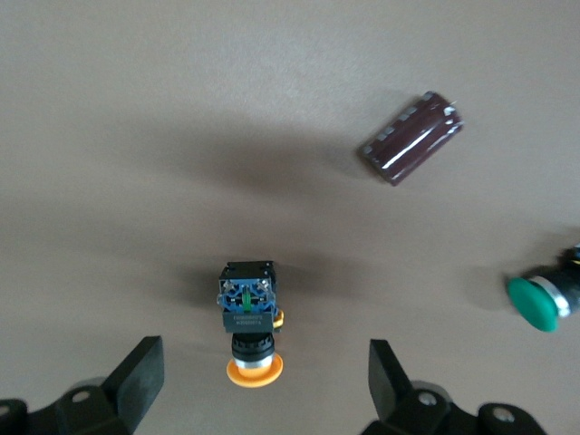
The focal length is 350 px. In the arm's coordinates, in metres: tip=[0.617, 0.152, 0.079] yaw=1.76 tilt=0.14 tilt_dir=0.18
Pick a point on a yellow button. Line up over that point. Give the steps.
Yellow button: pixel (251, 326)
Where the gripper would land: (274, 290)
Error right in the image ≈ -0.015 m
Error up in the image ≈ -0.025 m
Image right, in the arm's axes = (cos(yaw), sin(yaw)) = (cos(1.76), sin(1.76)) = (-0.188, 0.982)
Image up, in the arm's axes = (-sin(yaw), cos(yaw)) = (-0.982, -0.188)
Move = error right × image right + error up × image up = -0.015 × (-0.188, 0.982) + (-0.025) × (-0.982, -0.188) = (0.027, -0.010) m
Goal = tip + move = (0.617, 0.152) + (0.027, -0.010) = (0.644, 0.142) m
Distance to move = √(0.027² + (-0.010)²) = 0.029 m
Already lined up (within 0.02 m)? 0.029 ≥ 0.02, so no
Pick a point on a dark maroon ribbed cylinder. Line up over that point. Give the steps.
Dark maroon ribbed cylinder: pixel (409, 139)
Where the gripper would land: (274, 290)
Error right in the image ≈ 0.078 m
Error up in the image ≈ 0.092 m
Image right, in the arm's axes = (cos(yaw), sin(yaw)) = (cos(1.76), sin(1.76)) = (-0.188, 0.982)
Image up, in the arm's axes = (-sin(yaw), cos(yaw)) = (-0.982, -0.188)
Move = error right × image right + error up × image up = 0.078 × (-0.188, 0.982) + 0.092 × (-0.982, -0.188) = (-0.105, 0.059) m
Goal = tip + move = (0.617, 0.152) + (-0.105, 0.059) = (0.512, 0.211) m
Distance to move = √((-0.105)² + 0.059²) = 0.120 m
Already lined up (within 0.02 m)? 0.120 ≥ 0.02, so no
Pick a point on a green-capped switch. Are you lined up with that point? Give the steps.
Green-capped switch: pixel (542, 303)
Where the gripper would land: (274, 290)
Error right in the image ≈ 0.172 m
Error up in the image ≈ -0.012 m
Image right, in the arm's axes = (cos(yaw), sin(yaw)) = (cos(1.76), sin(1.76)) = (-0.188, 0.982)
Image up, in the arm's axes = (-sin(yaw), cos(yaw)) = (-0.982, -0.188)
Move = error right × image right + error up × image up = 0.172 × (-0.188, 0.982) + (-0.012) × (-0.982, -0.188) = (-0.021, 0.171) m
Goal = tip + move = (0.617, 0.152) + (-0.021, 0.171) = (0.596, 0.323) m
Distance to move = √((-0.021)² + 0.171²) = 0.172 m
Lined up (within 0.02 m)? 0.172 ≥ 0.02, so no
